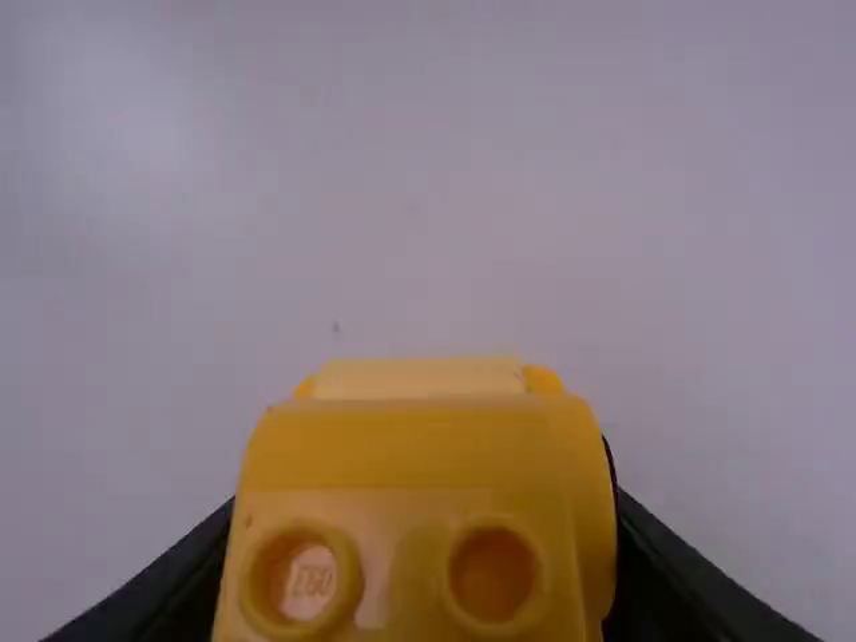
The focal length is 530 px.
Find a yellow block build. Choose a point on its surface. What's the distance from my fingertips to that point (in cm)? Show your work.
Where the fingertips would meet: pixel (433, 519), depth ≈ 9.5 cm
Yellow block build: pixel (423, 500), depth ≈ 6.8 cm
Forward = object depth − fingertip depth = 6.8 − 9.5 = -2.7 cm
Right of the fingertips ≈ -0.2 cm
Down from the fingertips ≈ -1.2 cm
Distance = √(forward² + right² + down²) = √((-2.7)² + (-0.2)² + (-1.2)²) = 3.0 cm
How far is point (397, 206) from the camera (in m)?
0.148
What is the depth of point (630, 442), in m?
0.109
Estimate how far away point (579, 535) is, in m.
0.070
